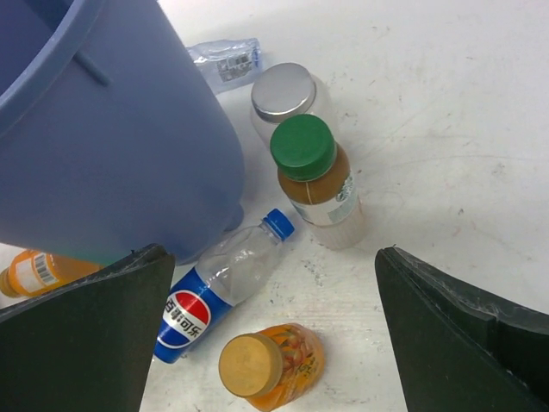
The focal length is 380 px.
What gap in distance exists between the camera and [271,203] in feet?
1.359

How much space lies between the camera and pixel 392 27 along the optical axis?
0.451 metres

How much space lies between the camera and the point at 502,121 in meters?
0.369

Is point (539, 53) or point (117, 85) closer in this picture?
point (117, 85)

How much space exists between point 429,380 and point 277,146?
166 mm

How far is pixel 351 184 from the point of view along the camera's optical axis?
26.9cm

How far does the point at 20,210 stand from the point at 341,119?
0.324 m

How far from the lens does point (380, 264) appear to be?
0.145m

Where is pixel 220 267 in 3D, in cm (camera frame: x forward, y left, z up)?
(34.7, 5.0, -5.7)

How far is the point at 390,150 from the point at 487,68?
13.7cm

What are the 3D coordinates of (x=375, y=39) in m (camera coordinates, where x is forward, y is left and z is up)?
(0.452, -0.123, 0.203)

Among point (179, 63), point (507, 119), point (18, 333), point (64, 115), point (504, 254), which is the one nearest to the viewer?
point (18, 333)

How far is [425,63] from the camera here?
420 millimetres

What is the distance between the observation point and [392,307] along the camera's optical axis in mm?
129

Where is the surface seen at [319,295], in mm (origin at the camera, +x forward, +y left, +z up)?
(363, -44, -86)

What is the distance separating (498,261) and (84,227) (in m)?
0.336

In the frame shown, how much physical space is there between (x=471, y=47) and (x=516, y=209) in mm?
193

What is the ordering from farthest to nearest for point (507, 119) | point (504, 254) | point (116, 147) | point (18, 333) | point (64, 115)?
point (507, 119), point (504, 254), point (116, 147), point (64, 115), point (18, 333)

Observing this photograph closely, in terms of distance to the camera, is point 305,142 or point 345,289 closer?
point 305,142

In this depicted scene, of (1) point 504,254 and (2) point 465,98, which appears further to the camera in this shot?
(2) point 465,98

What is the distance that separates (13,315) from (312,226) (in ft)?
0.820

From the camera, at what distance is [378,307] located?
0.342m

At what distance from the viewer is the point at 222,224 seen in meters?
0.379
